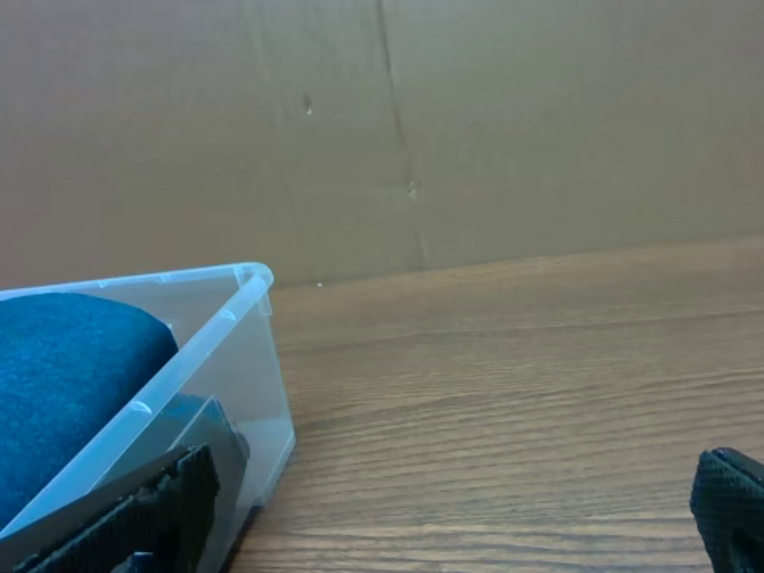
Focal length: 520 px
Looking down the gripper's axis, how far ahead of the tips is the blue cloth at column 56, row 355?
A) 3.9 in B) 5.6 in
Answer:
B
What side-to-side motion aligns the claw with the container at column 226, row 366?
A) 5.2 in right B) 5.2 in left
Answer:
B
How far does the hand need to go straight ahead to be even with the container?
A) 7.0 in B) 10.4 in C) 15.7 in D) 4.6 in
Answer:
A
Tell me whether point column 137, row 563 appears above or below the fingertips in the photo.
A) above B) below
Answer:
B
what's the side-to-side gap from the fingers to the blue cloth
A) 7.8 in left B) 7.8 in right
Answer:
A
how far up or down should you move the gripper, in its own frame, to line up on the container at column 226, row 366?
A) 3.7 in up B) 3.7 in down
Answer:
B
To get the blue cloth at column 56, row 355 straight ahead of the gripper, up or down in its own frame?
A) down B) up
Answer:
A
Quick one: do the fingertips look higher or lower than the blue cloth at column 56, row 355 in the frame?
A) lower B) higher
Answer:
A
